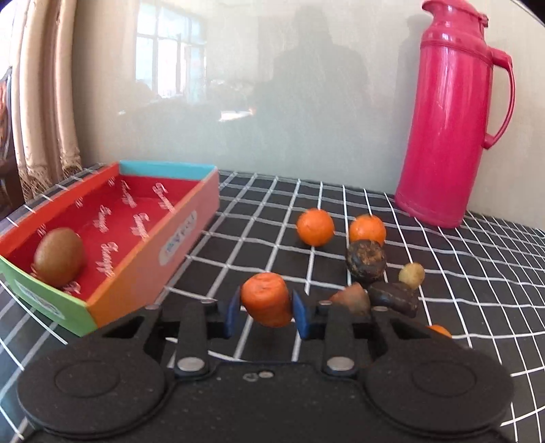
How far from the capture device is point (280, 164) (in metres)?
0.474

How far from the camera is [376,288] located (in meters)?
0.178

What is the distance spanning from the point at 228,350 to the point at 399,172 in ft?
1.398

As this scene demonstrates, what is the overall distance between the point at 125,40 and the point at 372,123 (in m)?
0.570

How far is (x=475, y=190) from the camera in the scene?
15.21 inches

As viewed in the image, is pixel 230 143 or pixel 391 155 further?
pixel 230 143

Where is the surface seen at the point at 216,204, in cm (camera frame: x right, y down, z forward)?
(-6.5, -3.5, 31.8)

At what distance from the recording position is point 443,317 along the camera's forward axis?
0.181 metres

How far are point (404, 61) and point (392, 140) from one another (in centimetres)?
15.4

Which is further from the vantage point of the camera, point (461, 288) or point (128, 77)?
point (128, 77)

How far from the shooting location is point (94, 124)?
0.511m

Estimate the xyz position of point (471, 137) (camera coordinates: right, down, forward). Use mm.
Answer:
(294, -135, 256)

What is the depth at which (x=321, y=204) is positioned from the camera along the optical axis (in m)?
0.360

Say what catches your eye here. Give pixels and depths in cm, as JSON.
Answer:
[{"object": "table", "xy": [459, 272], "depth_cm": 23.4}, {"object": "box", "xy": [143, 269], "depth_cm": 16.4}, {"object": "small yellowish ball", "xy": [411, 274], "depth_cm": 20.4}, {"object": "orange fruit", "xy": [267, 298], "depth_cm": 11.9}]

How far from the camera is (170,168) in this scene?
31.7 cm

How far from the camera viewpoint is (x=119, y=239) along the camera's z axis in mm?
255

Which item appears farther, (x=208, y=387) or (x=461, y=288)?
(x=461, y=288)

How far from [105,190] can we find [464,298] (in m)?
0.464
